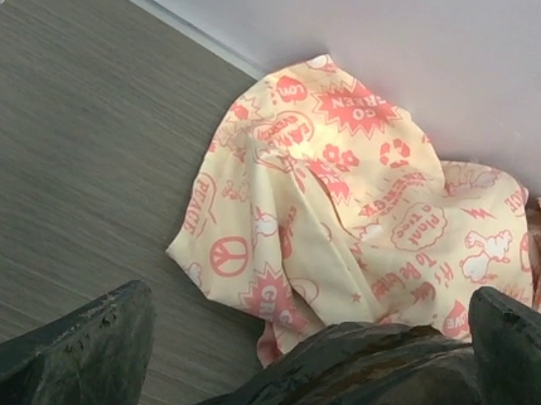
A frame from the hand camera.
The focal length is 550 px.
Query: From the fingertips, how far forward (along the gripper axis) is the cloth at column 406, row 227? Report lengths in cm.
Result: 17.4 centimetres
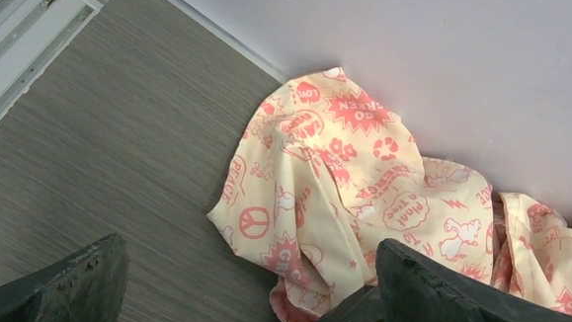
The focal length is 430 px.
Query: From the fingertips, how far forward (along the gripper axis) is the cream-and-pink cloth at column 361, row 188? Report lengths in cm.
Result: 19.1 centimetres
